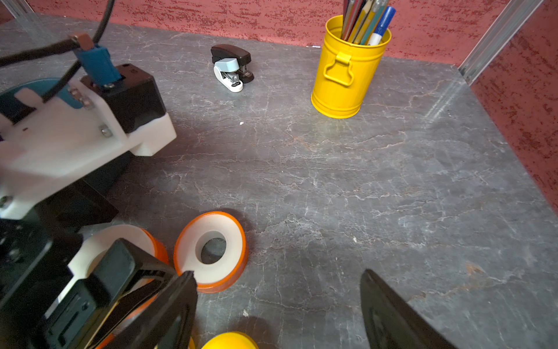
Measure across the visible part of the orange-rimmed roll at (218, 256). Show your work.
Physical size ≈ 7.3 cm
Opposite edges: (184, 228), (240, 274)
Size in pixels = √((240 − 184)² + (274 − 228)²) = 72 px
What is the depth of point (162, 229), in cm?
22.8
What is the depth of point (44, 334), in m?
0.09
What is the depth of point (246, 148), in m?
0.30
